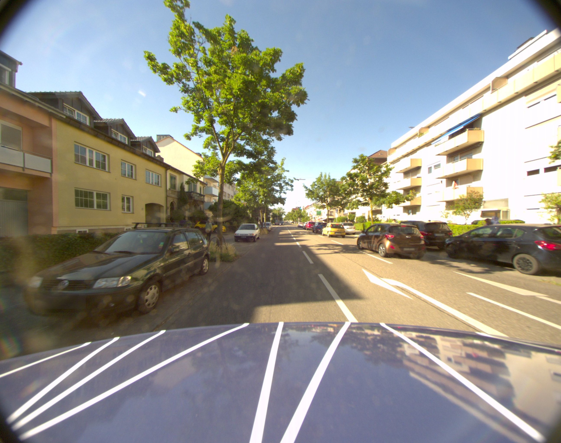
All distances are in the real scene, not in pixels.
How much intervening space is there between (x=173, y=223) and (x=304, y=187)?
2108 cm

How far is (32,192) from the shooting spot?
11528mm

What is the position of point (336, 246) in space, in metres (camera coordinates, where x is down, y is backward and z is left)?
(1.46, -12.81, -3.58)

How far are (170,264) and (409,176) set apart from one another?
35.3 meters

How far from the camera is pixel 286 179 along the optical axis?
83.0ft

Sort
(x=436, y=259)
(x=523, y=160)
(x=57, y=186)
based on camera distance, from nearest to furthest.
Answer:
1. (x=436, y=259)
2. (x=57, y=186)
3. (x=523, y=160)

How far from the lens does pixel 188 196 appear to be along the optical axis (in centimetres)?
2639

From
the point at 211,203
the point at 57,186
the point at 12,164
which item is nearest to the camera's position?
the point at 12,164

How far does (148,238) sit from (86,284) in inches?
59.9

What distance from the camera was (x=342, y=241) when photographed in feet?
51.2

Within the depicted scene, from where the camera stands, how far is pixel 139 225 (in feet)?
60.8

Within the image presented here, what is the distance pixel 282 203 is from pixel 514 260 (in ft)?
78.9

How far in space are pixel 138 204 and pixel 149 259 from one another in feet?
60.4

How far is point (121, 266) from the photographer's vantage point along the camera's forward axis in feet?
11.2

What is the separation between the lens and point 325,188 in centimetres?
3136

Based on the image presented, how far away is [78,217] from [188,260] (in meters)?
14.1

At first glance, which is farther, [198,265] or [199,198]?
[199,198]

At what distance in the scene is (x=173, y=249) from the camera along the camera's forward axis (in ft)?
15.0

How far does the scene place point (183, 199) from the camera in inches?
995

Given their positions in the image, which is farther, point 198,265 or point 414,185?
point 414,185

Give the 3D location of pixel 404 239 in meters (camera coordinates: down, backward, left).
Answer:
(0.62, -7.46, -4.66)

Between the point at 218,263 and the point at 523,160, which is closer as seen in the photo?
the point at 218,263

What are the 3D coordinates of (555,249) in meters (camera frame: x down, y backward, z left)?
(0.70, -5.27, -7.32)
